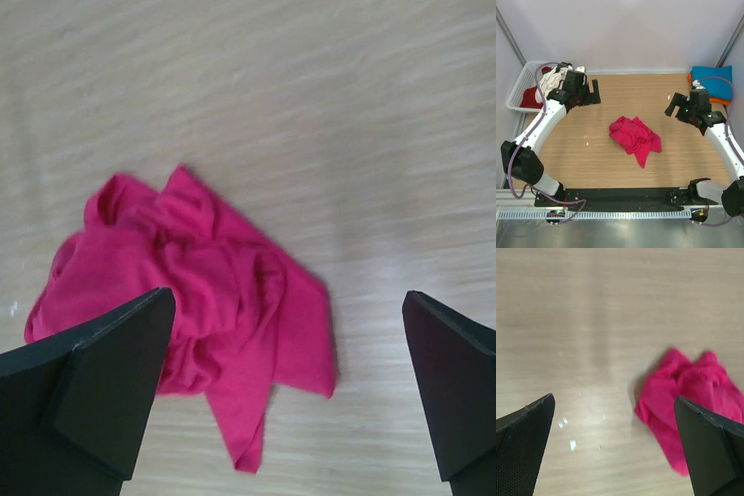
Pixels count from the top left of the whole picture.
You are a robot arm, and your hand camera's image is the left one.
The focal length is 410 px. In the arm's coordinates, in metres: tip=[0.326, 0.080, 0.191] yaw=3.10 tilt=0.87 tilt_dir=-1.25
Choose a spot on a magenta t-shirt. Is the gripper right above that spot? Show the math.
Magenta t-shirt: at (188, 300)
Going straight down, the gripper lands at: (377, 255)
Gap right in the picture ≈ -0.135 m
Gap up in the picture ≈ -0.036 m
Picture right, in the arm's axes = (cos(yaw), sin(yaw)) = (cos(3.10), sin(3.10)) = (-0.999, 0.042)
Picture up, in the arm's axes = (-sin(yaw), cos(yaw)) = (-0.042, -0.999)
Move = gap right × picture right + gap up × picture up = -0.135 × (-0.999, 0.042) + (-0.036) × (-0.042, -0.999) = (0.136, 0.030) m
Target = tip + move = (0.326, 0.080) + (0.136, 0.030) = (0.462, 0.110) m
Length of the move = √(0.136² + 0.030²) = 0.139 m
Lined up (within 0.02 m)? 0.139 ≥ 0.02, so no
